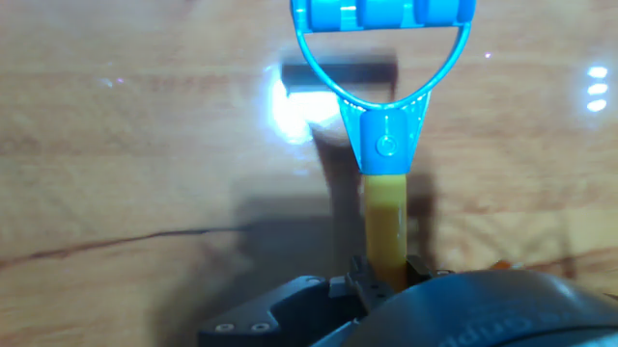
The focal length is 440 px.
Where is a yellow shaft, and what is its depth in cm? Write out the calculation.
Position in the image: (384, 187)
Edge pixels: (366, 233), (406, 233)
Apparent size = 406 - 366 = 40 px
Physical size ≈ 1.4 cm
Distance from the camera = focal length * physical size / apparent size = 440 * 1.4 / 40 = 15.4 cm
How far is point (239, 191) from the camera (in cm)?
30.0
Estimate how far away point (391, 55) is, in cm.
30.1
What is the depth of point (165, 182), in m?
0.296
